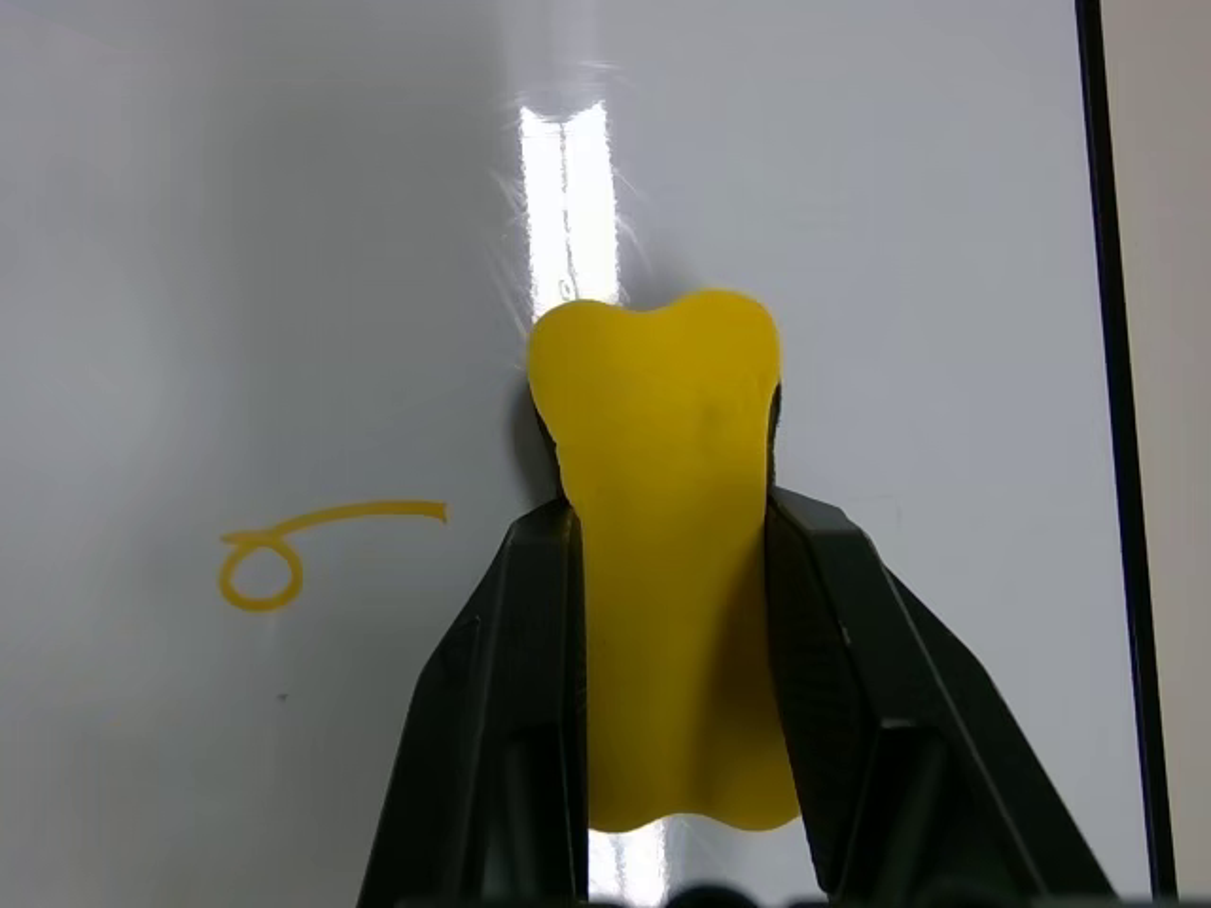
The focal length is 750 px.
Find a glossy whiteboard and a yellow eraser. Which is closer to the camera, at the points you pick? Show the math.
Glossy whiteboard: pixel (296, 222), depth ≈ 11.3 cm
Yellow eraser: pixel (653, 398), depth ≈ 9.1 cm
Compare the depths: 9.1 < 11.3
Closer to the camera: yellow eraser
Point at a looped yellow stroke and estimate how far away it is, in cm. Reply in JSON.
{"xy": [250, 540], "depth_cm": 11.1}
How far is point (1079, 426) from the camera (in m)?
0.13
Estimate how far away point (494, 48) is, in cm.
11.9
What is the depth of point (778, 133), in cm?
12.5
